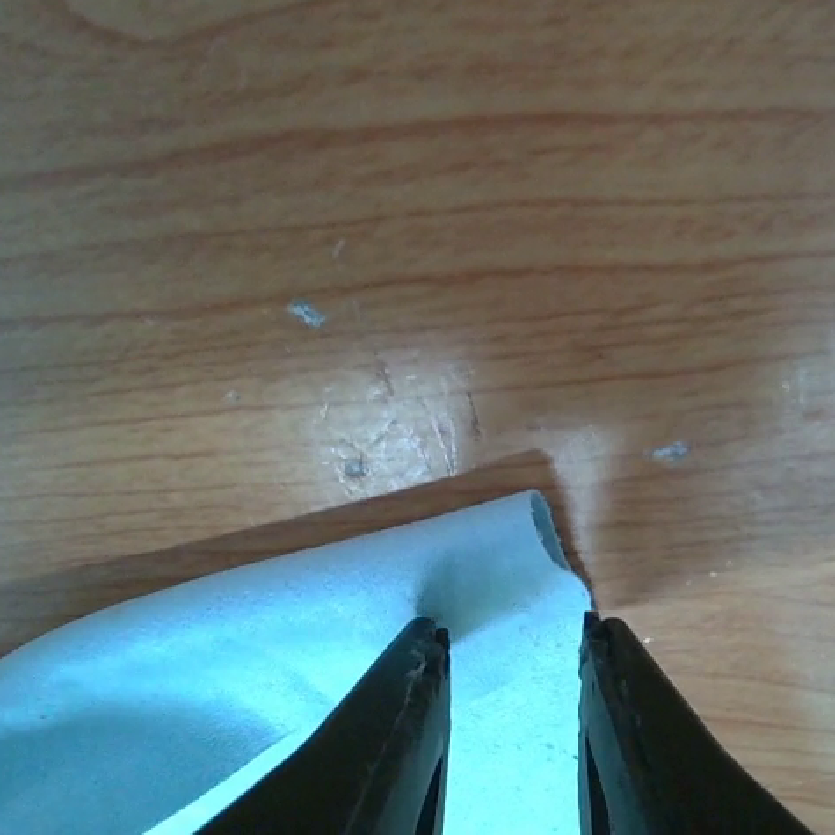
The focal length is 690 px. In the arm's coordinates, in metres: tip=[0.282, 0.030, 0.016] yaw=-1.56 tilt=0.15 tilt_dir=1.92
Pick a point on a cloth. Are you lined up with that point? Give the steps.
Cloth: at (134, 719)
Going straight down, the gripper lands at: (522, 622)
Offset right in the image ≈ -0.064 m
Offset up in the image ≈ -0.024 m
Image right, in the arm's axes = (cos(yaw), sin(yaw)) = (cos(-1.56), sin(-1.56)) = (0.011, -1.000)
Image up, in the arm's axes = (-sin(yaw), cos(yaw)) = (1.000, 0.011)
Move = offset right · image right + offset up · image up = -0.064 · (0.011, -1.000) + (-0.024) · (1.000, 0.011) = (-0.025, 0.064) m
Goal = tip + move = (0.282, 0.030) + (-0.025, 0.064) = (0.257, 0.094) m
Distance to move = √((-0.025)² + 0.064²) = 0.069 m
Lined up (within 0.02 m)? 0.069 ≥ 0.02, so no
